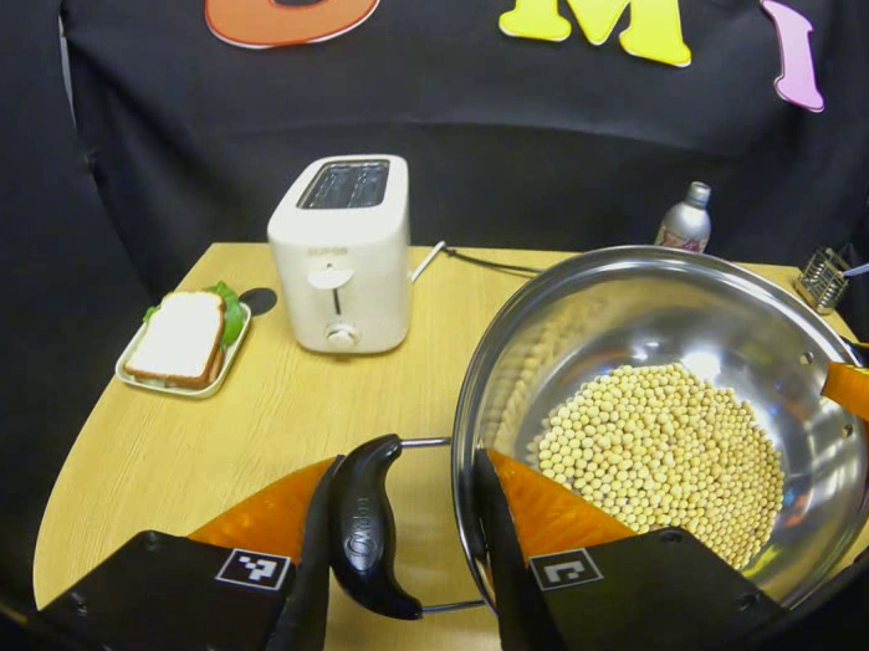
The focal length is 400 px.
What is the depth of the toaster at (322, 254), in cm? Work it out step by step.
Real size ≈ 11.3 cm
Endpoints: (274, 256), (407, 253)
Size in the image = √((407 - 274)² + (256 - 253)²) = 133 px
Distance from the camera = focal length × real size / size in the image = 400 × 11.3 / 133 = 34.0 cm
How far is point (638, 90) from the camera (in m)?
0.493
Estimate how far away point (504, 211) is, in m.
0.628
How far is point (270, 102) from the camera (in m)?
0.489
